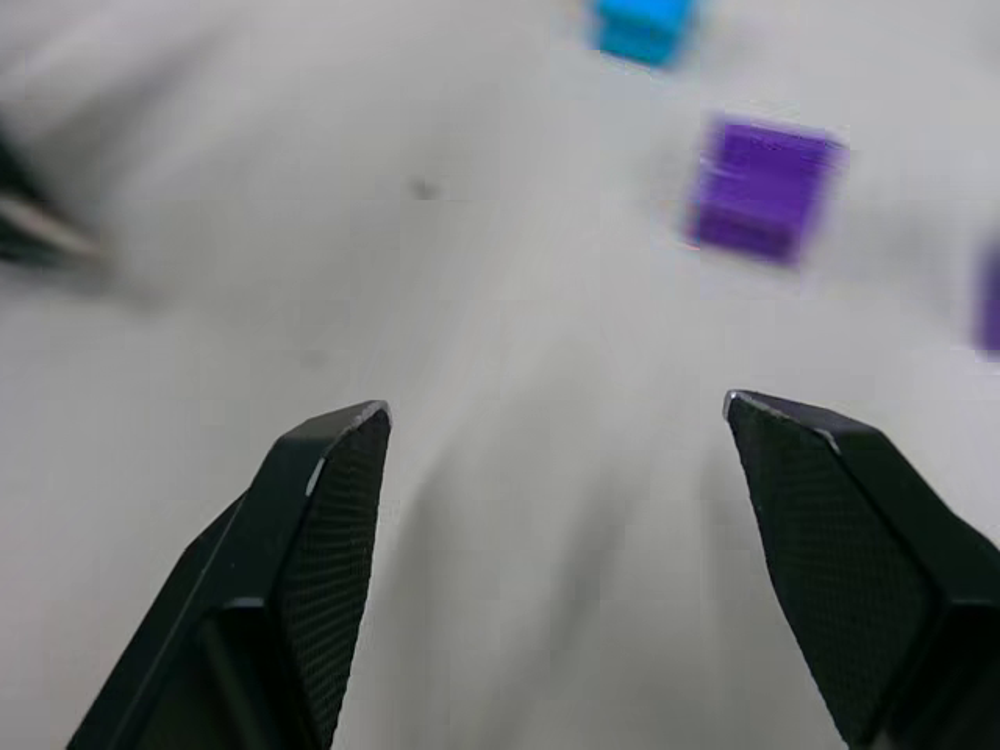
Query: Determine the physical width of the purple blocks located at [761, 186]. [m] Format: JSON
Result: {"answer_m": 0.031}
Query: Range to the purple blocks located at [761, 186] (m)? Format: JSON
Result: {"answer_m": 0.157}
